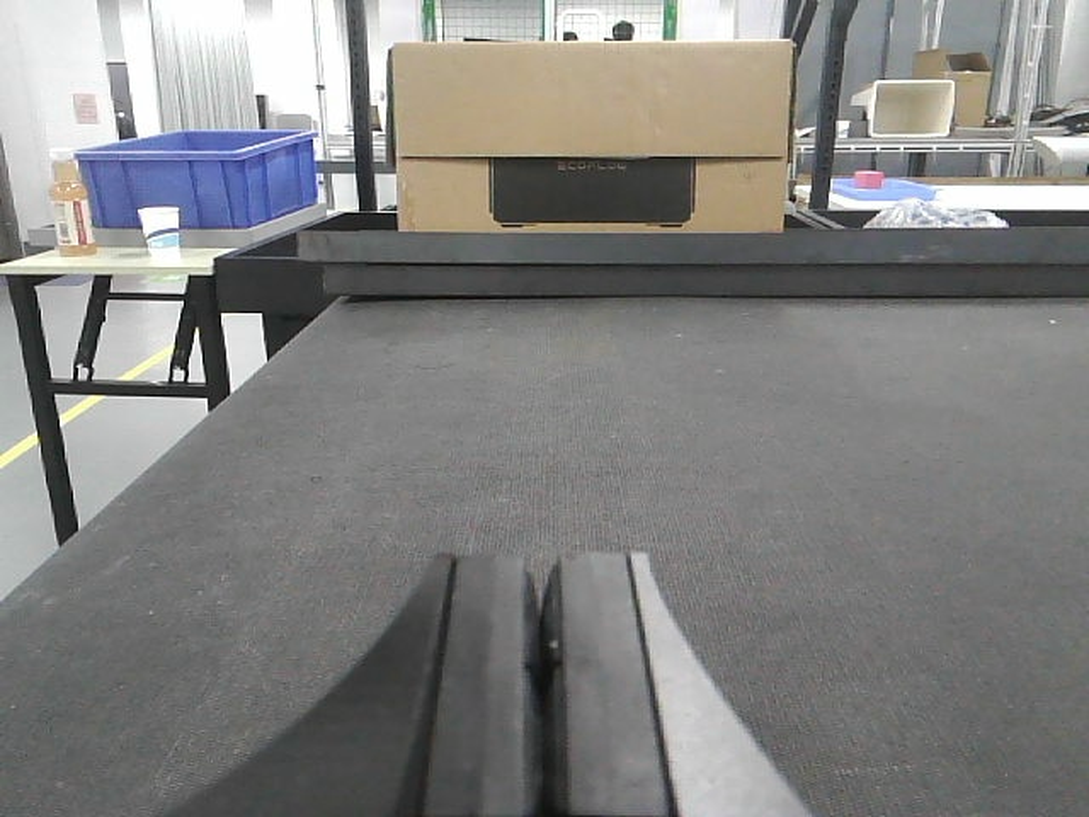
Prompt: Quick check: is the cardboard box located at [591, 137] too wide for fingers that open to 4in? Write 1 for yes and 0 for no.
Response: 1

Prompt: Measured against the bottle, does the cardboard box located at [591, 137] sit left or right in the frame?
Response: Right

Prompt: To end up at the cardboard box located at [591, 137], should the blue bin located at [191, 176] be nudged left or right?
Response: Right

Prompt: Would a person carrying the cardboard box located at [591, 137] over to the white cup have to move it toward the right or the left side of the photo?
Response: Left

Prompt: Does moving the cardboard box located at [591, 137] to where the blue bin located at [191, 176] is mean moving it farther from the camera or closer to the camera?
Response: Farther

